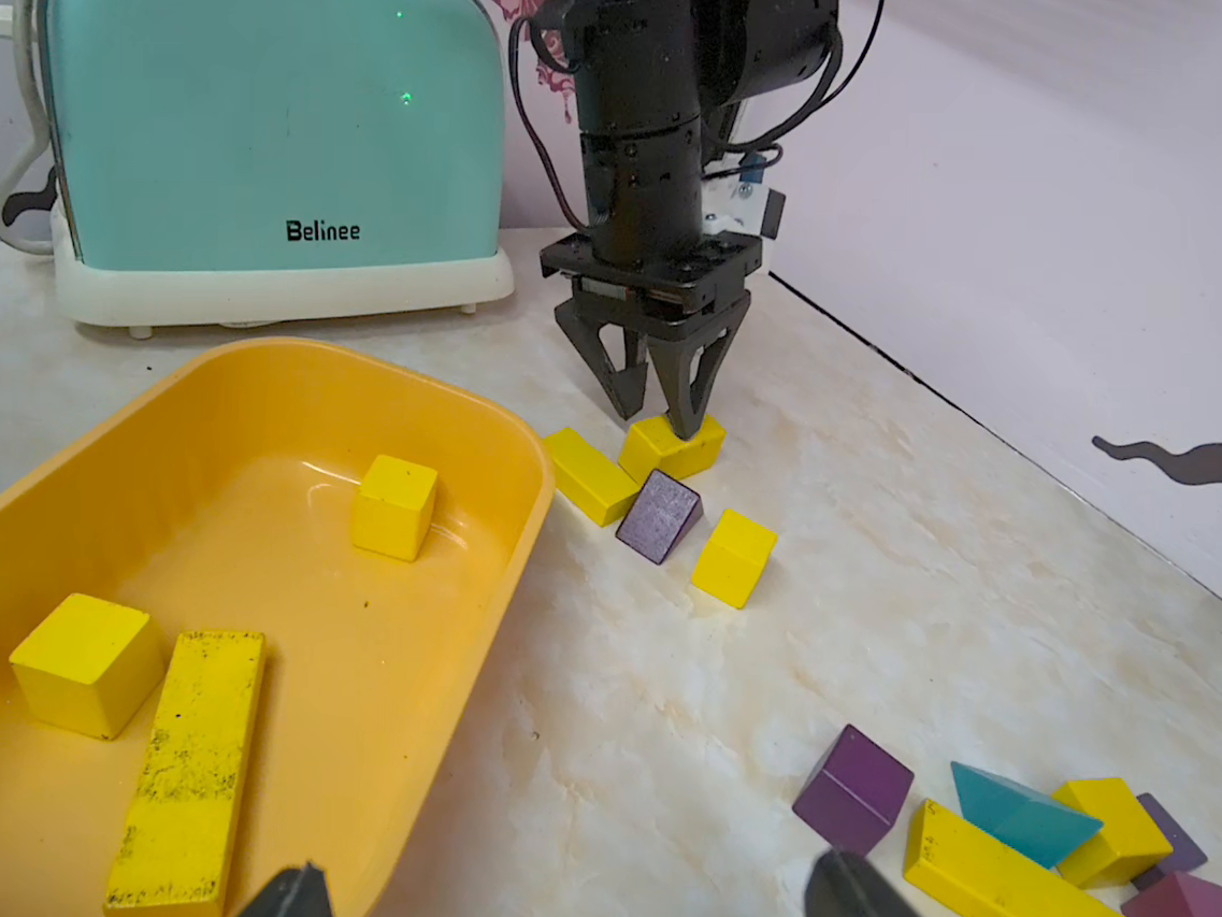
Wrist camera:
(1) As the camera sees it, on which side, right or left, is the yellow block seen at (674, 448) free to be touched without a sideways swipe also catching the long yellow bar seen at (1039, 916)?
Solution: left
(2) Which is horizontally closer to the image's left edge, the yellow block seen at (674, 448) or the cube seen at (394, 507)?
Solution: the cube
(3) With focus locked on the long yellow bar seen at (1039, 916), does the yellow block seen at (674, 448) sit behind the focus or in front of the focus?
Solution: behind the focus
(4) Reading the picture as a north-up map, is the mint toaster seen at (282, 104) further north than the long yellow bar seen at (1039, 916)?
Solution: yes
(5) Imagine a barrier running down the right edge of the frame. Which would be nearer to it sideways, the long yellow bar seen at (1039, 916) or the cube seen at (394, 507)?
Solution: the long yellow bar
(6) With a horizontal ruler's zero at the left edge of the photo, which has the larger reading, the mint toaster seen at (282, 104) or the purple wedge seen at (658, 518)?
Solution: the purple wedge
